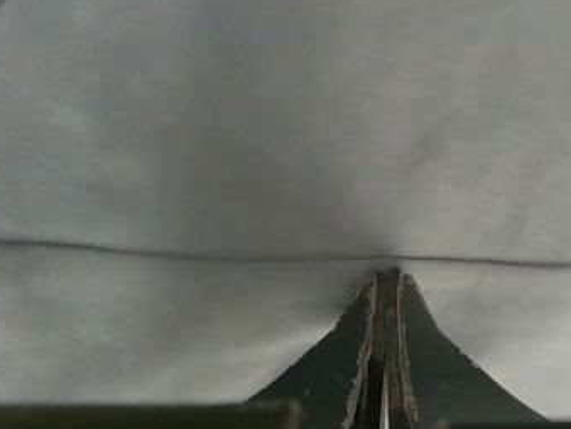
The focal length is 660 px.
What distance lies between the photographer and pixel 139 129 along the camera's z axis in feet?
0.42

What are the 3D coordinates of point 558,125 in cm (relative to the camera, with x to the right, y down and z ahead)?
(6.1, -2.0, 14.0)

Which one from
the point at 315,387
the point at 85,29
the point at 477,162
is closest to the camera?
the point at 315,387

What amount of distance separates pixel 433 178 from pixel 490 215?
1.8cm

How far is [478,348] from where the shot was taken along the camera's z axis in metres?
0.16

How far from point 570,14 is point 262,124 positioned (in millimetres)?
67

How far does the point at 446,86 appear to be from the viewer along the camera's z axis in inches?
5.22

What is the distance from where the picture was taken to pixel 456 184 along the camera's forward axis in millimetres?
143

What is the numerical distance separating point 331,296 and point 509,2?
2.89 inches

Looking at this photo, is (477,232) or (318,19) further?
(477,232)

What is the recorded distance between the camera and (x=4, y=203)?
0.13 m

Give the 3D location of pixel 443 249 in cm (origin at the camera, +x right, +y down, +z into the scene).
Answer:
(3.6, 0.8, 14.9)

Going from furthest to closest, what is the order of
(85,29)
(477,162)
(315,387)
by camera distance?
1. (477,162)
2. (85,29)
3. (315,387)

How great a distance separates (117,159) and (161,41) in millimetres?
24

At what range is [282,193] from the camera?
138 millimetres

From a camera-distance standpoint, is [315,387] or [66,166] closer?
[315,387]

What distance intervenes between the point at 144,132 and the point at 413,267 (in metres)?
0.07

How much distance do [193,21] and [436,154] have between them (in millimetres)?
56

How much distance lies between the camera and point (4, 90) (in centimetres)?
12.3

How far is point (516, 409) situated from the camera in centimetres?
7.4

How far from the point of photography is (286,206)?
140 millimetres

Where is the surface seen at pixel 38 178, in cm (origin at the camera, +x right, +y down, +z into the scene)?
(-4.5, -0.7, 13.0)

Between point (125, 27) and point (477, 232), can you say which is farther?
point (477, 232)
